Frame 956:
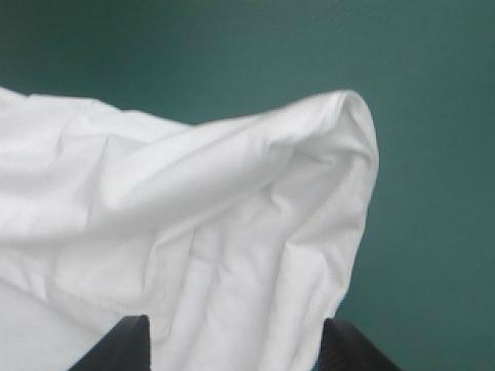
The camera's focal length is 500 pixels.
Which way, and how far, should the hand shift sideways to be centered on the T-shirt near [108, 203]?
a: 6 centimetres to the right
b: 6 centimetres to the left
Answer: b
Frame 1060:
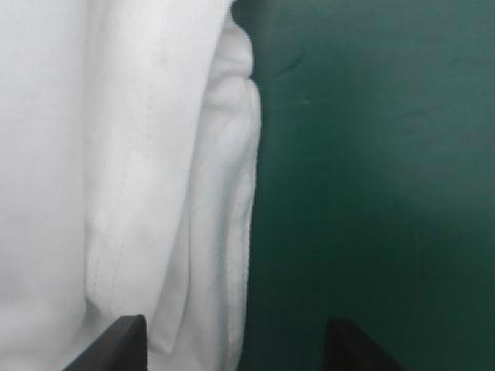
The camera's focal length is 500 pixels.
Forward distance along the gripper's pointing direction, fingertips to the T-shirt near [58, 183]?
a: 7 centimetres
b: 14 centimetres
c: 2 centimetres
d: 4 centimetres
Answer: c
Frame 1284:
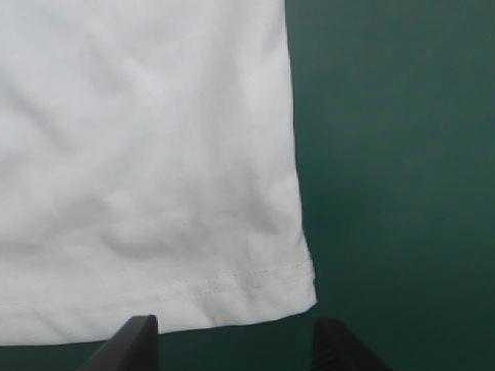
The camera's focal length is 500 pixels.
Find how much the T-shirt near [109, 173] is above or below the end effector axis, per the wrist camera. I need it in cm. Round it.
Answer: 2 centimetres up
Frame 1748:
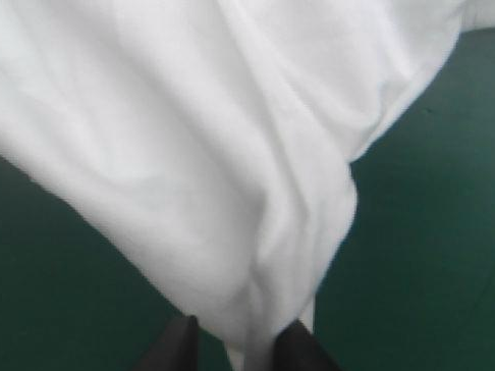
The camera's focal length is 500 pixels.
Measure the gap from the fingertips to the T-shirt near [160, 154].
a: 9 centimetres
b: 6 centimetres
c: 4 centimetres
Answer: b
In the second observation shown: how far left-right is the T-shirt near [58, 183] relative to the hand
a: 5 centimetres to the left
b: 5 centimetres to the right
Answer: a
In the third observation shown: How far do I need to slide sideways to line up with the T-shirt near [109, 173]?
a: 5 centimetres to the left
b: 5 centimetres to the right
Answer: a
